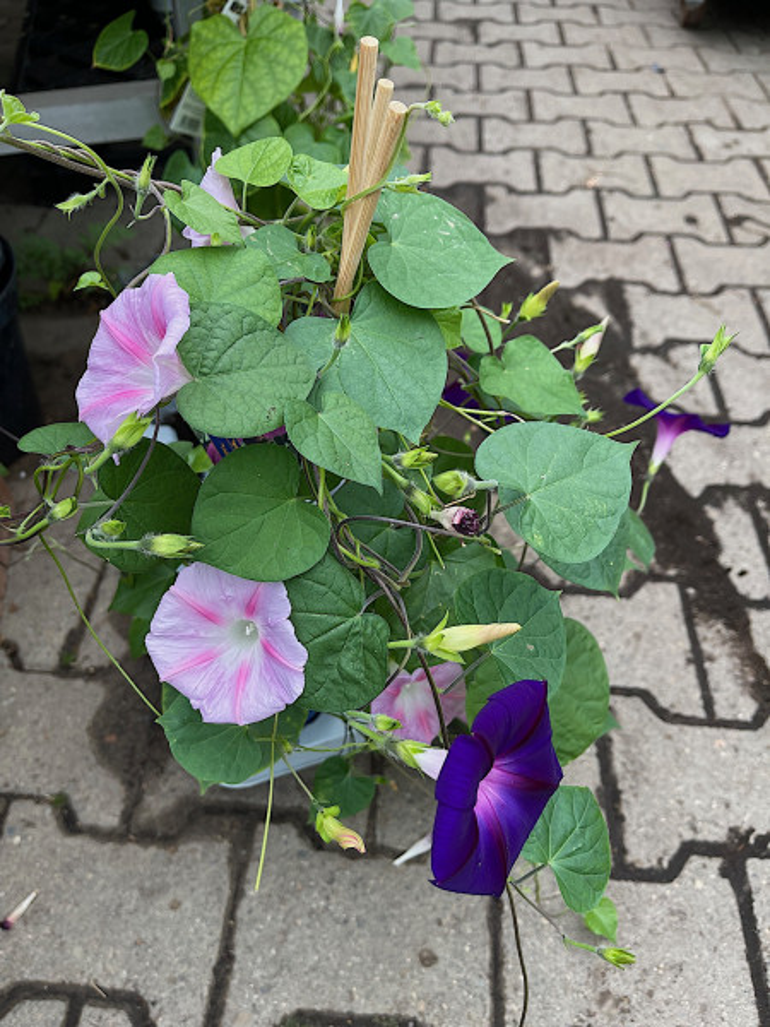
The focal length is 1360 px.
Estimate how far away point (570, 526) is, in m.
0.689
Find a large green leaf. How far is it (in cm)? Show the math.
Position in the image: (382, 360)
Opposite edges: (303, 317), (437, 403)
Apparent span = sqrt((437 - 303)^2 + (403 - 317)^2) = 159 px
Real span: about 8.0 cm
Depth = focal length * real span / apparent span = 1360 * 8.0 / 159 = 68.4 cm
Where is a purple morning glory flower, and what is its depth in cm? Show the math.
Position in the image: (493, 791)
Opposite edges: (459, 890), (533, 682)
Apparent span = sqrt((533 - 459)^2 + (890 - 682)^2) = 221 px
Real span: about 10.8 cm
Depth = focal length * real span / apparent span = 1360 * 10.8 / 221 = 66.5 cm
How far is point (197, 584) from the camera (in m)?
0.697
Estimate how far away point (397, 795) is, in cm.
98.7
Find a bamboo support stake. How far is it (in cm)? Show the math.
Position in the image: (368, 201)
Opposite edges: (336, 310), (399, 101)
Apparent span = sqrt((399 - 336)^2 + (310 - 101)^2) = 218 px
Real span: about 10.4 cm
Depth = focal length * real span / apparent span = 1360 * 10.4 / 218 = 64.9 cm
